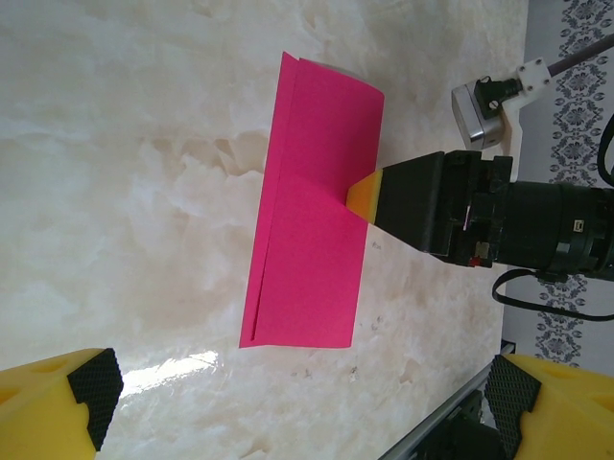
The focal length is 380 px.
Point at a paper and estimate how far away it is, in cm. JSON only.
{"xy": [301, 301], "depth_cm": 27.1}
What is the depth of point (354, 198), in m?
0.260
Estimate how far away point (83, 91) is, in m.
0.160
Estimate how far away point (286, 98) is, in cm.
24.5
